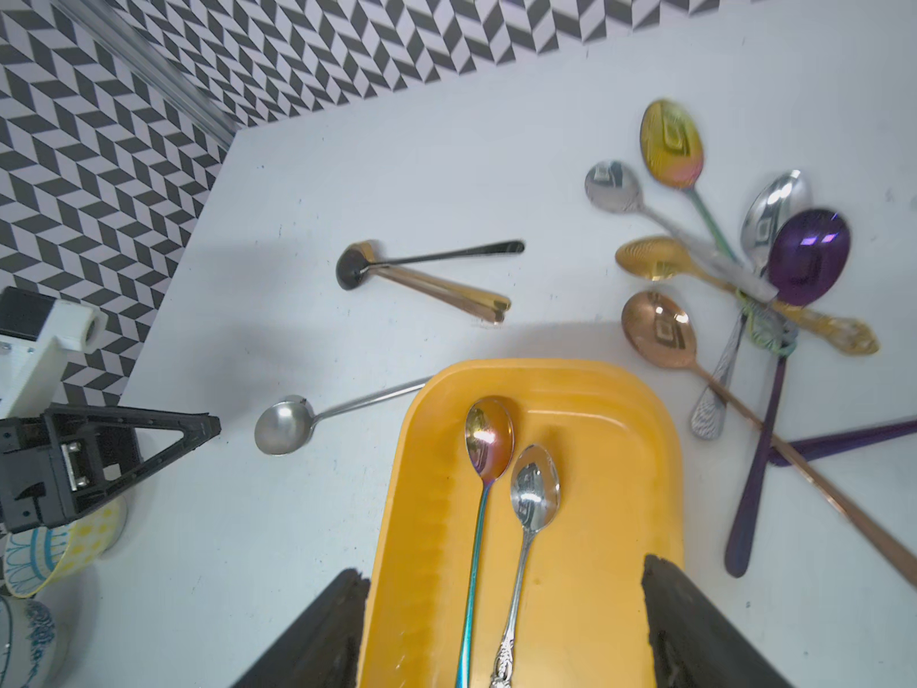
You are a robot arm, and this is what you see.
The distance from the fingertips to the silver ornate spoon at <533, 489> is 15.3 cm.
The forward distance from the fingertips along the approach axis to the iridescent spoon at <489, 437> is 14.3 cm.
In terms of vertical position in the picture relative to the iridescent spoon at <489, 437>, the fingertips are further down.
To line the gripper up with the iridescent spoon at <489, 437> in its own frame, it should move 0.5 cm to the right and 7.0 cm down.
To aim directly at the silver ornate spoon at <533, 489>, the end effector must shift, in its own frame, down.
